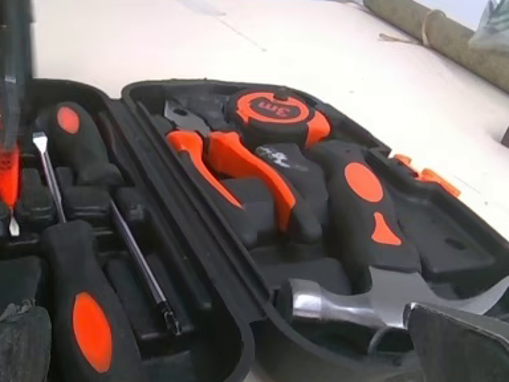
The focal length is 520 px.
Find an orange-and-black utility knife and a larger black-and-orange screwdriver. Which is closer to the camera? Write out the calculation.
Orange-and-black utility knife: at (268, 116), depth ≈ 32.7 cm
Larger black-and-orange screwdriver: at (101, 370), depth ≈ 15.6 cm
Comparison: 15.6 < 32.7
Closer to the camera: larger black-and-orange screwdriver
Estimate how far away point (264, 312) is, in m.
0.184
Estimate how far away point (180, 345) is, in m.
0.190
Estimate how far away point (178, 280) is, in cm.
20.6
